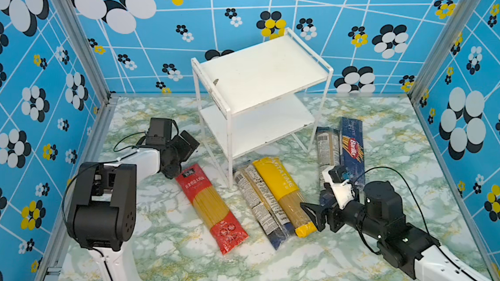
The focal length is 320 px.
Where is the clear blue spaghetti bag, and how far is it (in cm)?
(253, 188), 94.2 cm
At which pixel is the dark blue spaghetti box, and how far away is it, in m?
(348, 127), 1.083 m
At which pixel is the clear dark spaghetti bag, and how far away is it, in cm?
(328, 140), 105.5 cm
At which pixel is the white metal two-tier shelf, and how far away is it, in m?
(252, 96), 0.766 m
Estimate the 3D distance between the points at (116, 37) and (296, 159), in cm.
71.6
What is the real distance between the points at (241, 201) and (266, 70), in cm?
39.5
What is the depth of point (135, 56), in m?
1.140
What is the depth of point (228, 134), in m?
0.768
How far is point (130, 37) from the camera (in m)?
1.077
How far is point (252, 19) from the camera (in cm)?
103.4
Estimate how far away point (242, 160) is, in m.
1.046
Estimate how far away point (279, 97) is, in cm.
76.8
